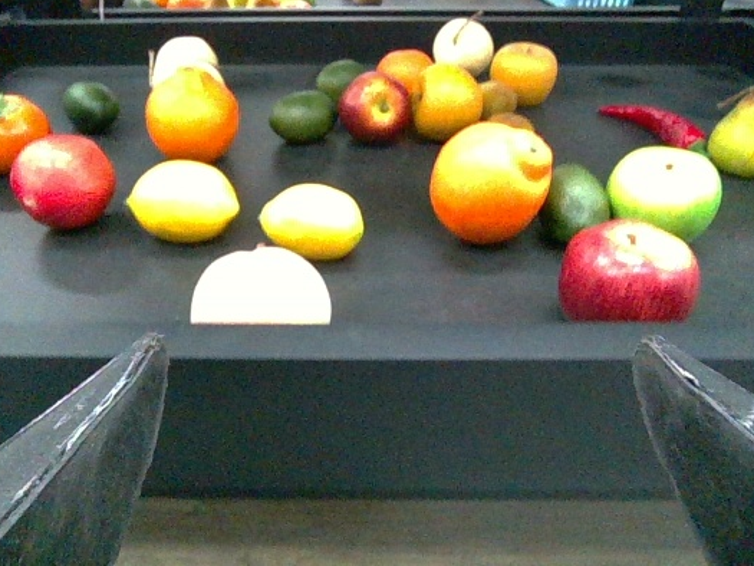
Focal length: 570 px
> A graduated filter darkens the photo progressively toward its bottom edge. Which of the orange @ (494, 170) or the red apple @ (628, 270) gets darkened more? Format: JSON
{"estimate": "the red apple"}
> Which horizontal direction in the image must a gripper holding the orange @ (494, 170) go to deliver it to the red apple @ (628, 270), right or left? Format: JSON
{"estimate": "right"}
> Would at least one of these be false in the camera view: 'the green apple @ (662, 186) is right of the gripper', 'the gripper is left of the green apple @ (662, 186)'? Format: JSON
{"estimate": "no"}
> Sweeping sideways from the photo's centre, which direction gets you to the orange @ (494, 170) before you hit the edge, left or right? Format: JSON
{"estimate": "right"}
> From which side should air be blown at the red apple @ (628, 270) to move it away from the photo's middle, left or right? Format: JSON
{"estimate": "left"}
